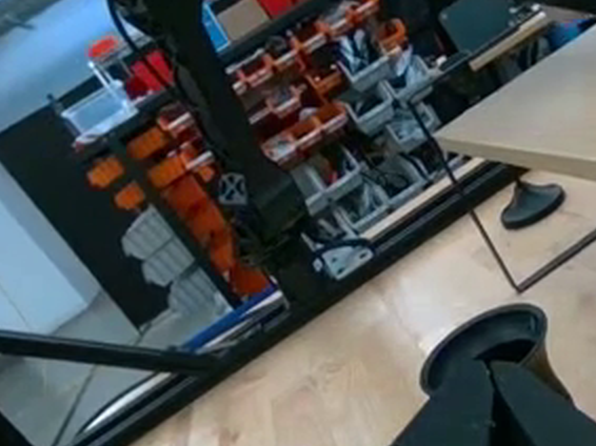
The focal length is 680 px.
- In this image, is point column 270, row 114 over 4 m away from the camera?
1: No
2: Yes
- 1
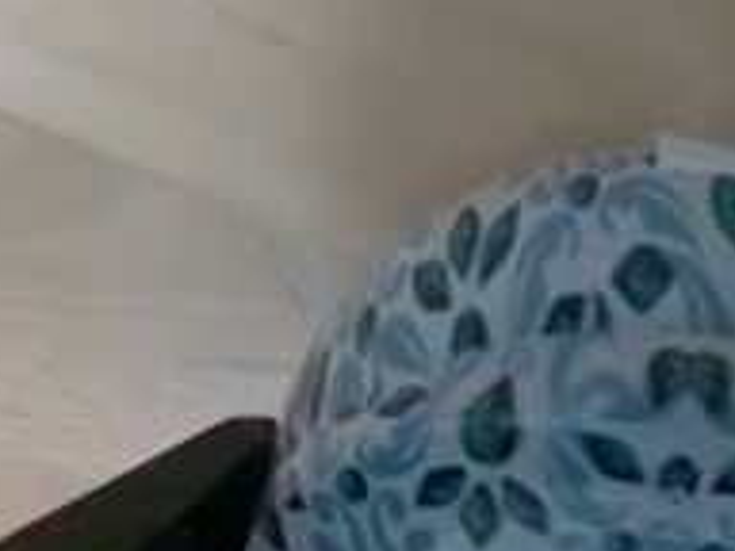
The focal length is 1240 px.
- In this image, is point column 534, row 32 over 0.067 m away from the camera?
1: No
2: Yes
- 2
